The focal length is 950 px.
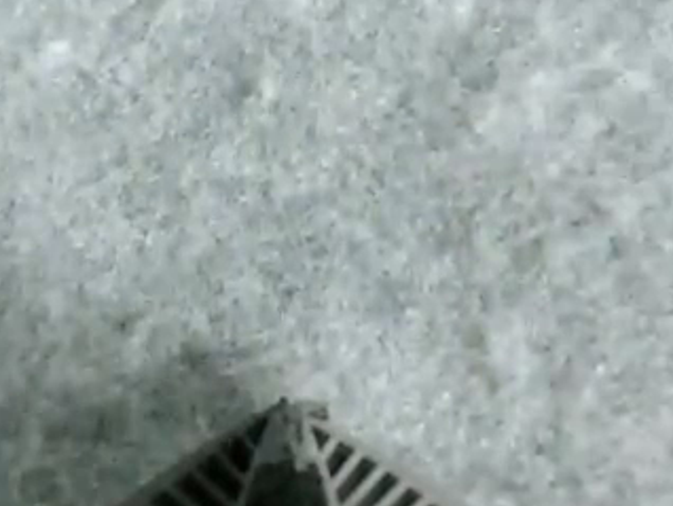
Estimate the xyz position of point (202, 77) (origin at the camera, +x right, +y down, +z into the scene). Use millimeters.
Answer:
(-21, -28, 153)

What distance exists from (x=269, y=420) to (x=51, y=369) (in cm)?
4.0

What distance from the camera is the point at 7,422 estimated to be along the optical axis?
0.478ft

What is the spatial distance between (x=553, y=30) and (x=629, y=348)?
0.164 ft

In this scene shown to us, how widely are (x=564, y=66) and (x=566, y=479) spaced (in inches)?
2.45

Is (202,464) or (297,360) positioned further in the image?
(297,360)

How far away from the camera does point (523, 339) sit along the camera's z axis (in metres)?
0.140

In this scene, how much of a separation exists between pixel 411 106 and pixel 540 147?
0.021m

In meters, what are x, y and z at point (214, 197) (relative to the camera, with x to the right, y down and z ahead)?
(-0.019, -0.009, 0.149)

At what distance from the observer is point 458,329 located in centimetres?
14.2

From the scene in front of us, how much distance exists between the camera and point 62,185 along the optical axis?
152 mm

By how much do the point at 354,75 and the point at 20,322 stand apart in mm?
65

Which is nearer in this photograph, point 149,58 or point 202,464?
point 202,464

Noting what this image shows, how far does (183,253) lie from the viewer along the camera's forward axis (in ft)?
0.485

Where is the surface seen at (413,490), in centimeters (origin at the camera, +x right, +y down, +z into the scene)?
(0.9, 2.7, 10.6)

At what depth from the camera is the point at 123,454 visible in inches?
5.63

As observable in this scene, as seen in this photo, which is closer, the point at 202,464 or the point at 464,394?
the point at 202,464

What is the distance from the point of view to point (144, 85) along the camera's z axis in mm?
154

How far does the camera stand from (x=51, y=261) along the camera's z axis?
0.492 ft

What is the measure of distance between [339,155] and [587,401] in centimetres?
5.2

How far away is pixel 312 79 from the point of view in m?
0.151
